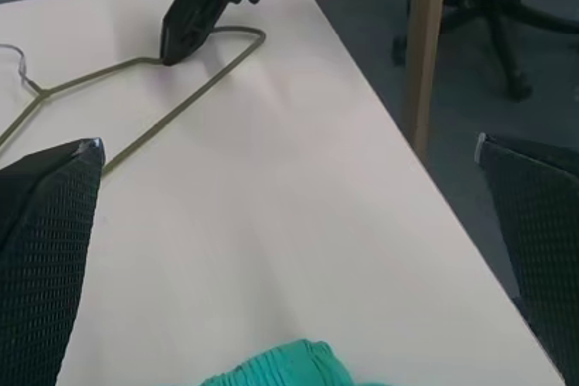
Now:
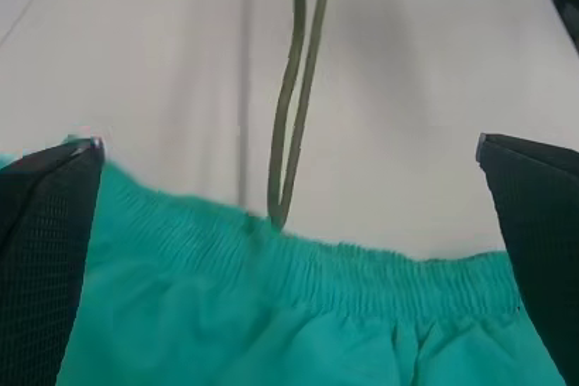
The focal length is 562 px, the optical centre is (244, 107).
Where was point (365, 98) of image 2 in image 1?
[119, 203]
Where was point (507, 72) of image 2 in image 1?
[275, 120]
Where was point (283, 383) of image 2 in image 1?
out of view
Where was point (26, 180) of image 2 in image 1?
on the gripper
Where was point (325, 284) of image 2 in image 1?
out of view
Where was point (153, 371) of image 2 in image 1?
out of view
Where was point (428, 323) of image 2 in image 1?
out of view
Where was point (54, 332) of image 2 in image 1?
on the gripper
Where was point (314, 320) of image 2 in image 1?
out of view
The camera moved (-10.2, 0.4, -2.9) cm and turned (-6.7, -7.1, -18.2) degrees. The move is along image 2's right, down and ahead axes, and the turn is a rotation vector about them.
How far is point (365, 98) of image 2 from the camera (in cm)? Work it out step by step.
Match in image 1: (119, 203)
Lens distortion: small
With the camera's turn undone = (119, 203) rotated by (6.7, 7.1, 18.2) degrees = (178, 105)
Shift in x = 178 − 365 = -187 px
Pixels from centre = 178 − 244 = -66 px
Depth = (focal length × move right − pixels from centre × move ahead) ÷ shift = (562 × (-10.2) − (-66) × (-2.9)) ÷ (-187) = (-5732.4 − 191.4) ÷ (-187) = -5923.8 ÷ (-187) = 31.7 cm
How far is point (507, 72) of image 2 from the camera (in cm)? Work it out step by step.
Match in image 1: (275, 120)
Lens distortion: small
With the camera's turn undone = (275, 120) rotated by (6.7, 7.1, 18.2) degrees = (350, 75)
Shift in x = 350 − 507 = -157 px
Pixels from centre = 350 − 244 = 106 px
Depth = (focal length × move right − pixels from centre × move ahead) ÷ shift = (562 × (-10.2) − 106 × (-2.9)) ÷ (-157) = (-5732.4 − (-307.4)) ÷ (-157) = -5425 ÷ (-157) = 34.6 cm
